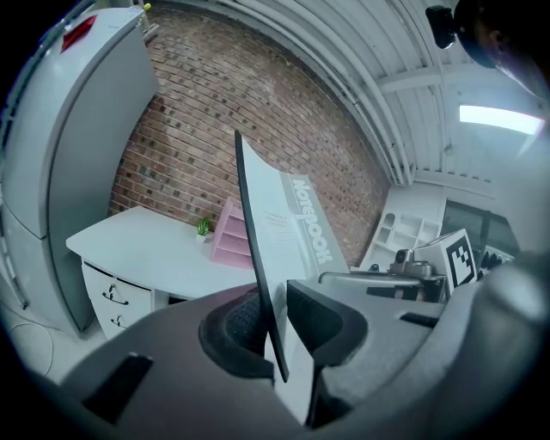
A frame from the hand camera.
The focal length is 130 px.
larger camera distance the spot at pixel x=330, y=135 or the spot at pixel x=189, y=295: the spot at pixel x=330, y=135
measured depth of the spot at pixel x=369, y=233: 2088 millimeters
the spot at pixel x=185, y=138 z distance from camera: 637 millimeters
the spot at pixel x=330, y=135 to the spot at pixel x=373, y=289 dist: 1447 millimeters
d(the spot at pixel x=185, y=138, the spot at pixel x=189, y=295): 855 millimeters
depth of the spot at pixel x=213, y=266: 514 millimeters
3D distance between the spot at pixel x=364, y=211 and the spot at pixel x=369, y=233: 602 millimeters
nearest to cam (the spot at pixel x=364, y=211|the spot at pixel x=373, y=289): the spot at pixel x=373, y=289
